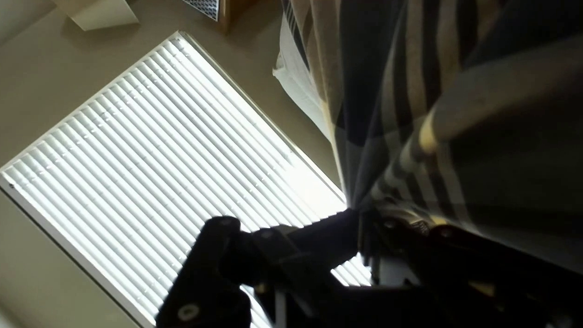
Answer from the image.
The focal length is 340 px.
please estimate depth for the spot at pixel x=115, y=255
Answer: 64.0 in
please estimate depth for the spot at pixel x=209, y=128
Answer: 67.8 in
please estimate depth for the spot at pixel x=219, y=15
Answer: 64.3 in
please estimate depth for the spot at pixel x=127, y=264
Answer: 64.1 in
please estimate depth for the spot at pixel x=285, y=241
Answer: 4.5 in
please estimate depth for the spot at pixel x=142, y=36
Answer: 67.0 in
